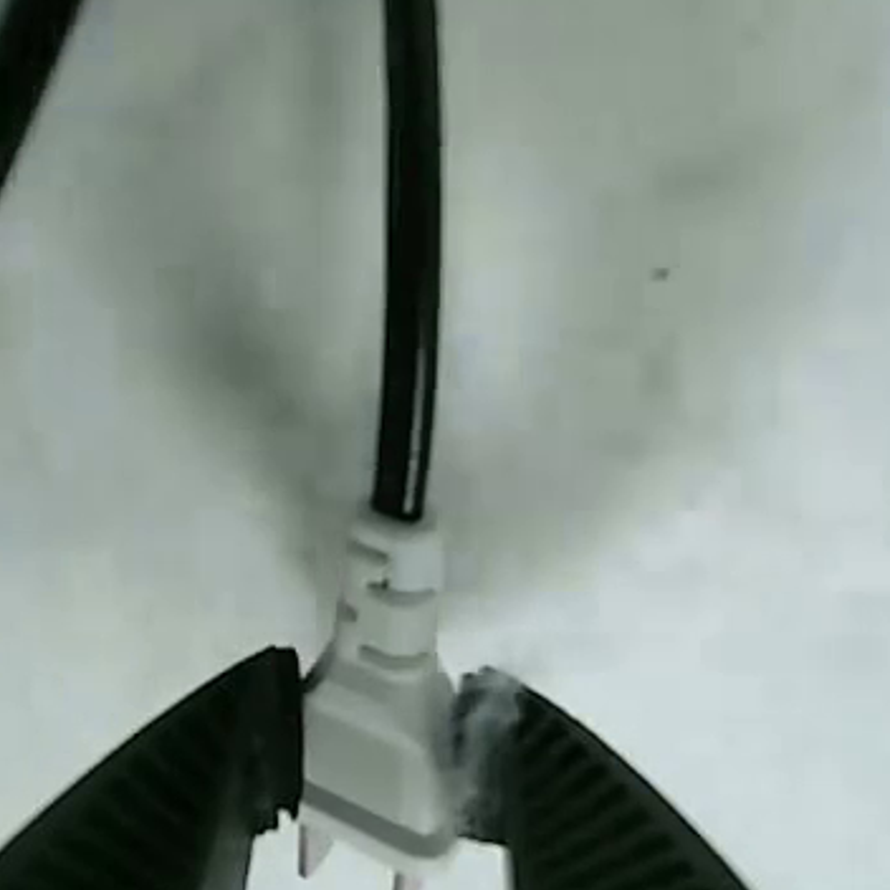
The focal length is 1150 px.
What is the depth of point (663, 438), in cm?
12.2
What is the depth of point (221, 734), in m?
0.12
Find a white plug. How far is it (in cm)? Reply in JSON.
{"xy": [377, 714], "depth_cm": 12.5}
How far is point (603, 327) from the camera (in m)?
0.12
